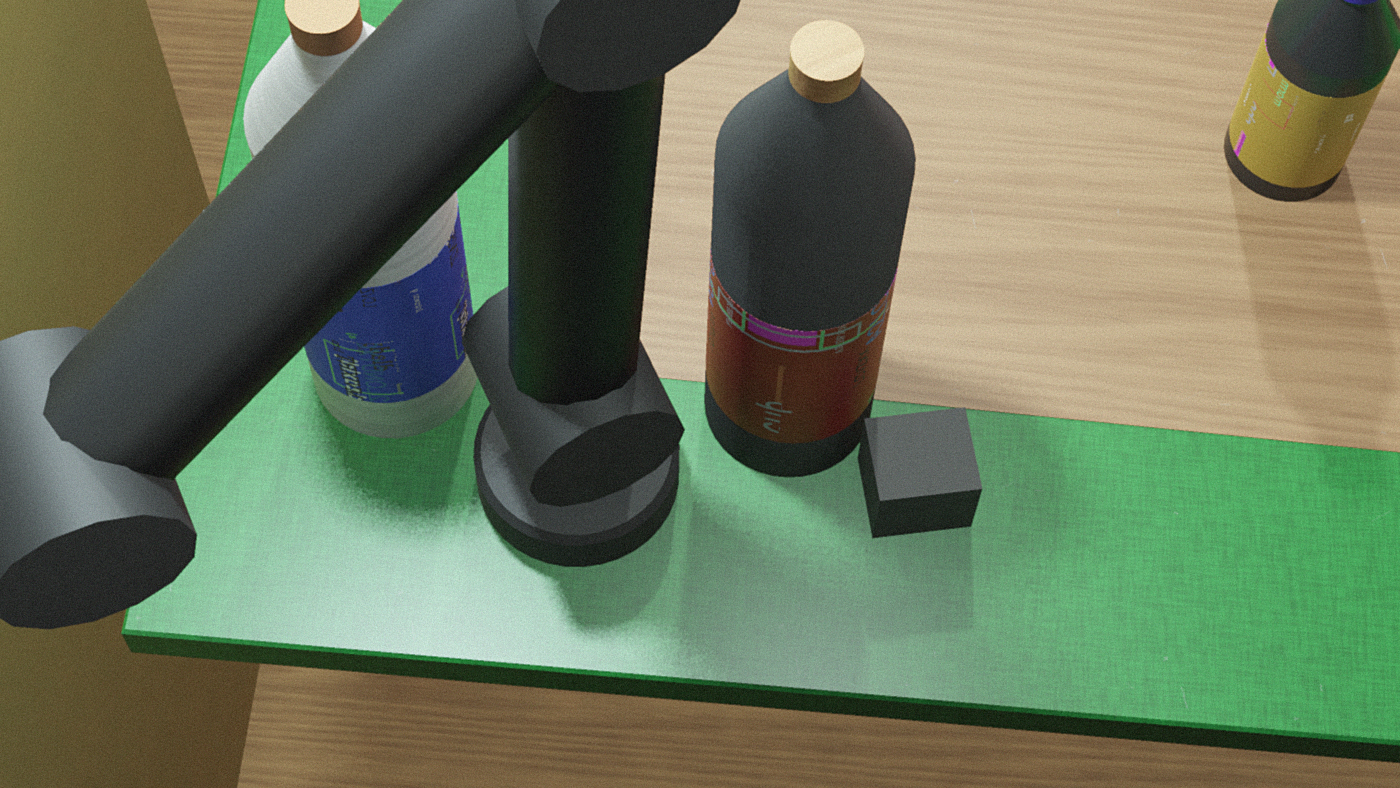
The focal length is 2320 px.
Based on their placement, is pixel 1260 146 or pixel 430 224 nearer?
pixel 430 224

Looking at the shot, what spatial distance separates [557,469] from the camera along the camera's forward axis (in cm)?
107.6

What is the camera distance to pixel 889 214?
3.280 ft

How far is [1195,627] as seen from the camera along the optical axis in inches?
45.90

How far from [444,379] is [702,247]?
173 mm

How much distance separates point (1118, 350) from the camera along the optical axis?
4.062 ft

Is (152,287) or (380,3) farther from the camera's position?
(380,3)

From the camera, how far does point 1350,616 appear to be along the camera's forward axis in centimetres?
117.0

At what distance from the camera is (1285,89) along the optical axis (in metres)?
1.21

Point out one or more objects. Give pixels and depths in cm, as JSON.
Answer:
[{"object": "bottle", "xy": [804, 257], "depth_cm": 100.5}]

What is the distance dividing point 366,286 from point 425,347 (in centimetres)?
7.5

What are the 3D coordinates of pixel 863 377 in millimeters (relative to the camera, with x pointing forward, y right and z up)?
(1132, 80, 8)

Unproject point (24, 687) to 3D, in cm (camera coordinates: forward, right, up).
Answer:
(143.1, -41.6, -18.1)

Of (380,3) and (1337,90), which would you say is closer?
(1337,90)

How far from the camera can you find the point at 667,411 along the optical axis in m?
1.08

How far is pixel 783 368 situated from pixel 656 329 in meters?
0.16

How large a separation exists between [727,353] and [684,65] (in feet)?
0.86

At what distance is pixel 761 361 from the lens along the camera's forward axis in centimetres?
109.7
